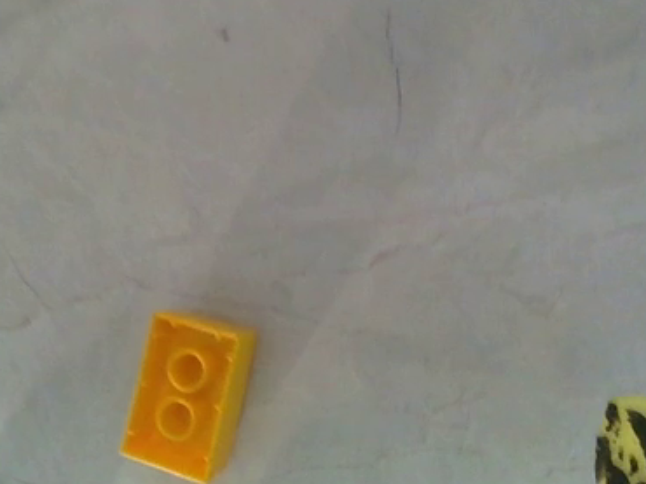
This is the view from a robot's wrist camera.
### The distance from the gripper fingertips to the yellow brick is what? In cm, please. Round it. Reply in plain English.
From the end effector fingertips to the yellow brick it is 14 centimeters.

